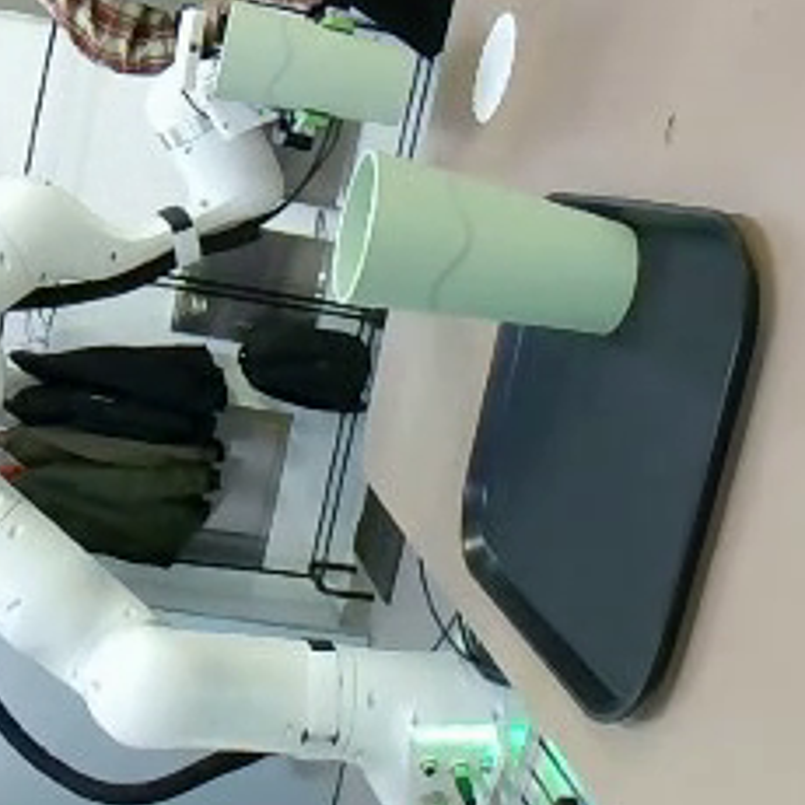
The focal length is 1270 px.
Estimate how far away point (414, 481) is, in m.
1.09
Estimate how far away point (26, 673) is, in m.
4.29
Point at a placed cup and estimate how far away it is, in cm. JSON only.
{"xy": [435, 239], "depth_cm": 65.0}
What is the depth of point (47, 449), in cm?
425.6
